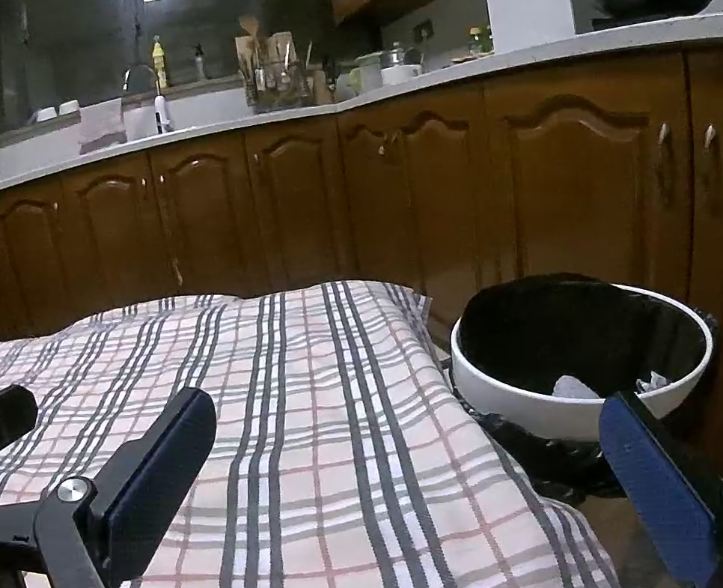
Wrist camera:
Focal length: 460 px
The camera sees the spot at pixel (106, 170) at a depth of 1.39 metres.
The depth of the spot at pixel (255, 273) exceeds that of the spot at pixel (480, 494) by 1.48 metres.
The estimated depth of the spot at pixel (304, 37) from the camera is 2.09 metres.
